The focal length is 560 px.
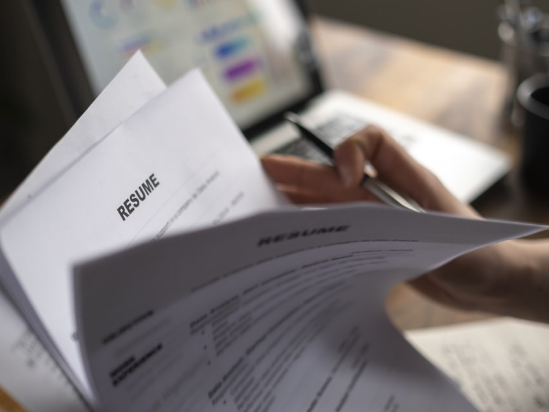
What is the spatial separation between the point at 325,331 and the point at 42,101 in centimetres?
170

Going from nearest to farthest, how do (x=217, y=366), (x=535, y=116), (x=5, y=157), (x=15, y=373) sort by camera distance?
(x=15, y=373) < (x=217, y=366) < (x=535, y=116) < (x=5, y=157)

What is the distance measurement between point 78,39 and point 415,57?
2.00ft

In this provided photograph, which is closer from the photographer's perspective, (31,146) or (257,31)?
(257,31)

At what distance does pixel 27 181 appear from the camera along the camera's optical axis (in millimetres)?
255

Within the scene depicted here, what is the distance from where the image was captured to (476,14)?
1.65 m

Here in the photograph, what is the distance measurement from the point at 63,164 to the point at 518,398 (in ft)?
1.15

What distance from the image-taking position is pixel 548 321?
16.9 inches

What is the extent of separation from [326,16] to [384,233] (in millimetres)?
1912

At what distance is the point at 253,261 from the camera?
0.26 m

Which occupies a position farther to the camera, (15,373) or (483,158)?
(483,158)

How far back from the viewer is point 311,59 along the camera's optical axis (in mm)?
816

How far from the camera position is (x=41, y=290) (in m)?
0.25

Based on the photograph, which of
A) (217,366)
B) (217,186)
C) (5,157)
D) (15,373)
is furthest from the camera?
(5,157)

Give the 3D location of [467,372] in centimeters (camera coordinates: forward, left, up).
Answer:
(42, -15, -13)

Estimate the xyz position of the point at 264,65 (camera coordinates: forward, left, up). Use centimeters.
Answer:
(77, 1, 19)

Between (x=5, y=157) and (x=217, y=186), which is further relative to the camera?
(x=5, y=157)

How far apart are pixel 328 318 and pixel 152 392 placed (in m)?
0.14

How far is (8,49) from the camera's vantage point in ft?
5.53

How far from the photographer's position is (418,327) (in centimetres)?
48

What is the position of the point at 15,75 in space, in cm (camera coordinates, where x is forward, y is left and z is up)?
(173, 79, 40)

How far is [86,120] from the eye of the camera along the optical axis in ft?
0.96

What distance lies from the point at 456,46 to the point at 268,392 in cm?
166
